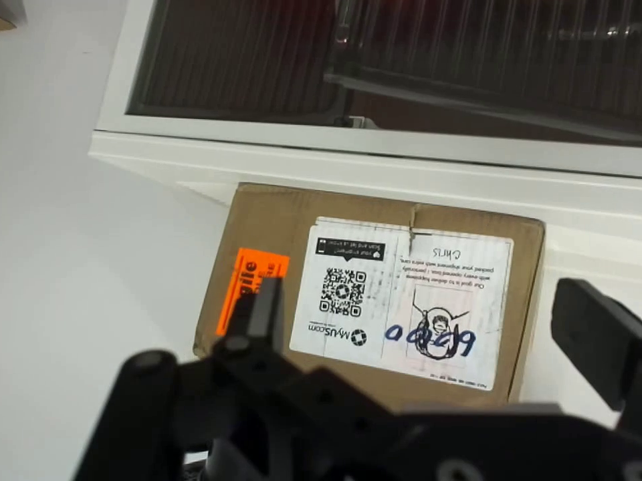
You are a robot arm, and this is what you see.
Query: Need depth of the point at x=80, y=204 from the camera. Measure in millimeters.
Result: 790 millimeters.
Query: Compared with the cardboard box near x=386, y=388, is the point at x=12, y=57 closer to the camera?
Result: No.
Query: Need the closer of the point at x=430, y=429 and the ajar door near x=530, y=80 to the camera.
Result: The point at x=430, y=429.
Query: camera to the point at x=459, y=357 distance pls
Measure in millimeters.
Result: 320 millimeters.
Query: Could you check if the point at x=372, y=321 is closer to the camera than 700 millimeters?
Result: Yes.
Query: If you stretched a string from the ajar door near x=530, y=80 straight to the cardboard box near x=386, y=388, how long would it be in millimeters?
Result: 215 millimeters.
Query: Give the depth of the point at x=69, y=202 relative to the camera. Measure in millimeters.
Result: 800 millimeters.
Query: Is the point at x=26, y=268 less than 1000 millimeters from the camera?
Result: Yes.
